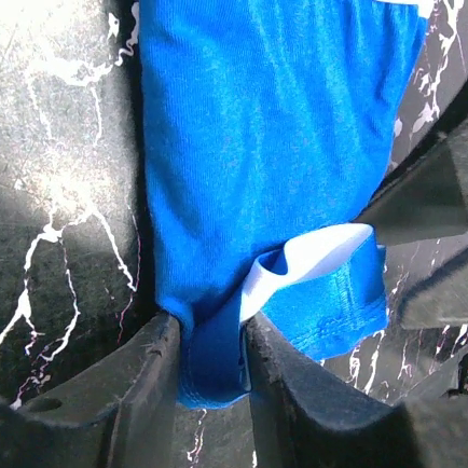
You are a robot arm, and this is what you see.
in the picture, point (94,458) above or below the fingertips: below
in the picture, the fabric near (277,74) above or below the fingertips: above
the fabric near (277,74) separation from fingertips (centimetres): 8
